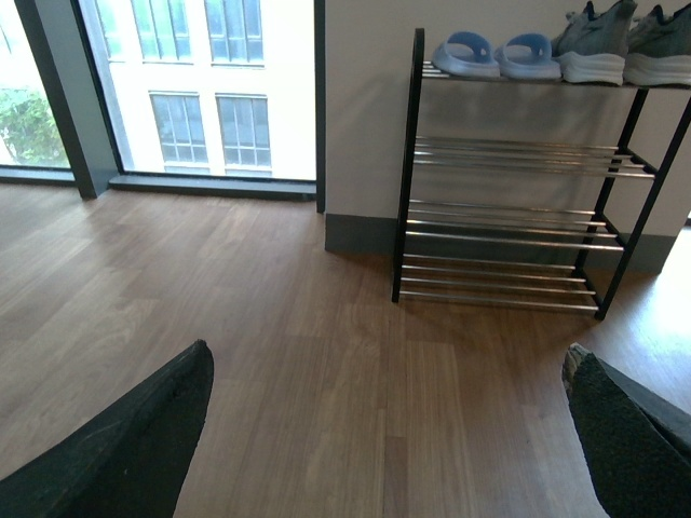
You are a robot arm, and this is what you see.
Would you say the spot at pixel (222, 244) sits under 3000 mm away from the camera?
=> Yes
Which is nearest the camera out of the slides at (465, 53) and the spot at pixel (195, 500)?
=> The spot at pixel (195, 500)
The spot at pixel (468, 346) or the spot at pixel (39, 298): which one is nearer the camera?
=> The spot at pixel (468, 346)
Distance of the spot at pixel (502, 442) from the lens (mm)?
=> 700 mm
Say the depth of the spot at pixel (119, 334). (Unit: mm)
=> 923 mm
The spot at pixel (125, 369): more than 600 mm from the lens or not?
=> Yes
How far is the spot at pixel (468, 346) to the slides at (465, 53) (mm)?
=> 575 mm
